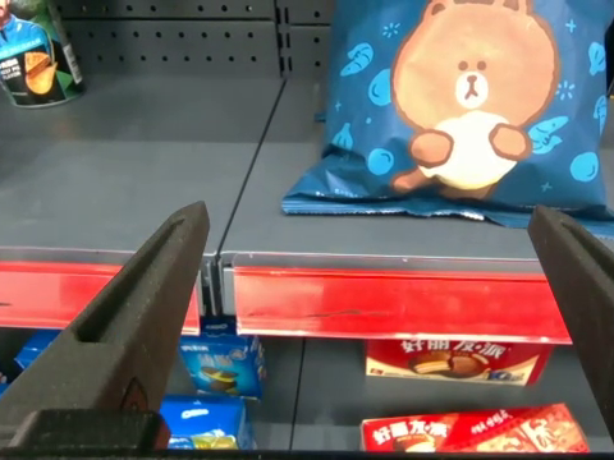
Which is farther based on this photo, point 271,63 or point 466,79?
point 271,63

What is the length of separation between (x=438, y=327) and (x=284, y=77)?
0.311 metres

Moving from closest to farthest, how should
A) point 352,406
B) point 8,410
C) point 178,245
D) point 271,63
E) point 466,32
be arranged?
1. point 8,410
2. point 178,245
3. point 466,32
4. point 271,63
5. point 352,406

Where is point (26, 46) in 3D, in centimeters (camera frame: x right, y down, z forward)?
(-23.3, -15.4, 37.2)

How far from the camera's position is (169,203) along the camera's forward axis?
0.909 ft

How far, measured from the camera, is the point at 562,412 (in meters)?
0.428

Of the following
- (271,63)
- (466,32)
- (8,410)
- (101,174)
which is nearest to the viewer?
(8,410)

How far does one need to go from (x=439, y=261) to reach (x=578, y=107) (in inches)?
4.10

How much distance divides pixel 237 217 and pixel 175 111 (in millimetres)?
173

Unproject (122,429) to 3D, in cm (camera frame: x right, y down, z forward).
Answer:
(-2.6, 2.8, 6.2)

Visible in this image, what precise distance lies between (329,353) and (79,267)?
1.417 ft

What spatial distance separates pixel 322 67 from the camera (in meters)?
0.431

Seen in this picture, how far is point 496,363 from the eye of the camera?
53.8cm

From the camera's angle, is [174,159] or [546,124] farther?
[174,159]

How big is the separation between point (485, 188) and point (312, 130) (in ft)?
0.541

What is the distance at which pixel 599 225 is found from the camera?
8.82 inches

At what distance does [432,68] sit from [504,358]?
453 millimetres

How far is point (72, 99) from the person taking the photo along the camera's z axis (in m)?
0.416

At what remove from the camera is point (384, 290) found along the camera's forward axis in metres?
0.222

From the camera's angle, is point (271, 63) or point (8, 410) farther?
point (271, 63)

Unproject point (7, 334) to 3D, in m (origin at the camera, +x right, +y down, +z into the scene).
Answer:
(-0.390, 0.137, 0.587)

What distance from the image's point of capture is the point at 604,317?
83 mm

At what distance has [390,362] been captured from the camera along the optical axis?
569 millimetres
